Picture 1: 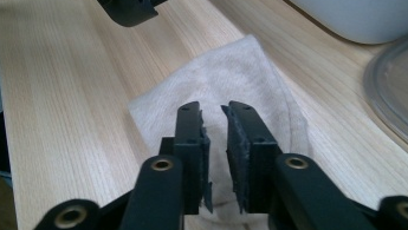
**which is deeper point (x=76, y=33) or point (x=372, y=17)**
point (x=76, y=33)

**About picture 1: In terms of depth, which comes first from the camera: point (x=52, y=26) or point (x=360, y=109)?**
point (x=360, y=109)

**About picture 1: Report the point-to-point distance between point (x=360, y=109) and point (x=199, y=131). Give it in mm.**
118 millimeters

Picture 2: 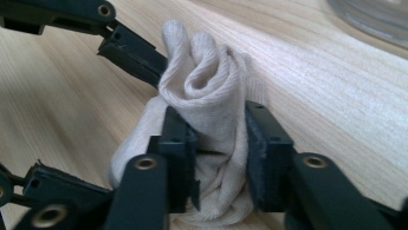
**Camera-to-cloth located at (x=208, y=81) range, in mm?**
85 millimeters

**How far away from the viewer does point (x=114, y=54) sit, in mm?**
114 millimeters

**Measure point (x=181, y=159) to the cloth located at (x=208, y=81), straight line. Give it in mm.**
29 millimeters

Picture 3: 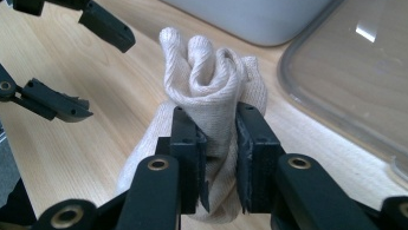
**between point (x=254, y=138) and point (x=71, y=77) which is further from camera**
point (x=71, y=77)

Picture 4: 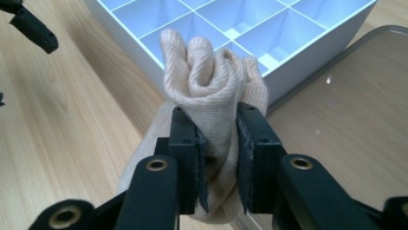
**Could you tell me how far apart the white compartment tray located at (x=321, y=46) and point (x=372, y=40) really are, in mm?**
131 millimeters

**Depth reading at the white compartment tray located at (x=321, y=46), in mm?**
229 millimeters

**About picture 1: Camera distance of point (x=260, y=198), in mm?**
75 millimeters

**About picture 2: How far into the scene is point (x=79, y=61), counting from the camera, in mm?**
177 millimeters

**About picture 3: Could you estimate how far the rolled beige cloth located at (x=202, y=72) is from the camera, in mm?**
85 millimeters

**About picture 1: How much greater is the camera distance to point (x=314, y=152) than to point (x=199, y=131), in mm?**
66 millimeters

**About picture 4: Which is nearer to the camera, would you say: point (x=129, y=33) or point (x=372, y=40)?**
point (x=129, y=33)

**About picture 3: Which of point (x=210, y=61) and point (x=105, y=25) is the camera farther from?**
point (x=105, y=25)

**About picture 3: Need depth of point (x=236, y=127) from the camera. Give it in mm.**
91 millimeters

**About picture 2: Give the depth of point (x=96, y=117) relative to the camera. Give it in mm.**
153 millimeters

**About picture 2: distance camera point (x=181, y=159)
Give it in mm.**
70 millimeters

